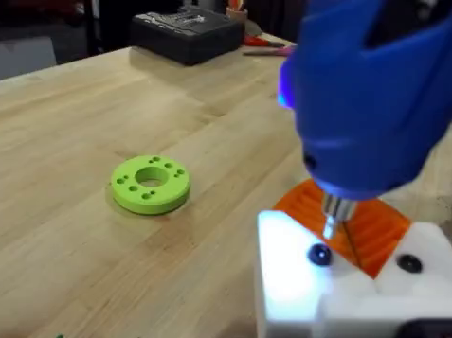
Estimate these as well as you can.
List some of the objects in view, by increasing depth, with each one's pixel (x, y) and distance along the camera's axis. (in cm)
- green round disc: [149, 185]; 41.2 cm
- black plastic case: [193, 35]; 69.9 cm
- red pliers: [249, 41]; 88.7 cm

